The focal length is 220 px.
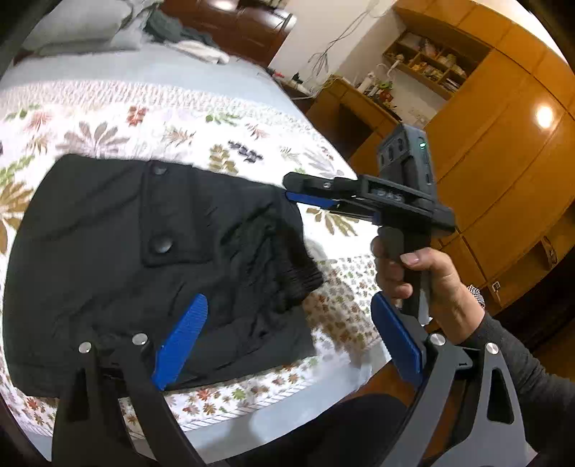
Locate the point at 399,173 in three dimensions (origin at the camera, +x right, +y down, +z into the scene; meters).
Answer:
(0.111, -0.064, 0.196)

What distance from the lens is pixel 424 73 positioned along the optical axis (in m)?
1.492

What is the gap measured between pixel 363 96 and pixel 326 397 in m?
2.178

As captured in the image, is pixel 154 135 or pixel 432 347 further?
pixel 154 135

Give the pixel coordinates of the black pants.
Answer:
[144,269]

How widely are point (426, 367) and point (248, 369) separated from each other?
0.169 metres

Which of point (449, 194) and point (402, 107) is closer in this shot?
point (449, 194)

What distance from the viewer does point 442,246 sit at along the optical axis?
126.1 cm

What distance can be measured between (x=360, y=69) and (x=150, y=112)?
8.018ft

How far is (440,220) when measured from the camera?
17.3 centimetres

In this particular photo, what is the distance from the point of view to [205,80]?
66.6 centimetres

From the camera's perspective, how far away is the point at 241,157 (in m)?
0.428

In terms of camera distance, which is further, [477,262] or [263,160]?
[477,262]

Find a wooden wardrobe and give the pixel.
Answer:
(503,144)

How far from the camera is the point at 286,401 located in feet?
0.638

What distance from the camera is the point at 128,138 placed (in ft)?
1.021

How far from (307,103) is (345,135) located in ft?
1.885

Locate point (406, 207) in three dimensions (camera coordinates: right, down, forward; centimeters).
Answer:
(9.6, -2.4, 16.3)

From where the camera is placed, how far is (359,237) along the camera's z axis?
18.23 inches

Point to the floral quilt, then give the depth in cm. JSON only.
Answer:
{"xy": [144, 119], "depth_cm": 36.5}
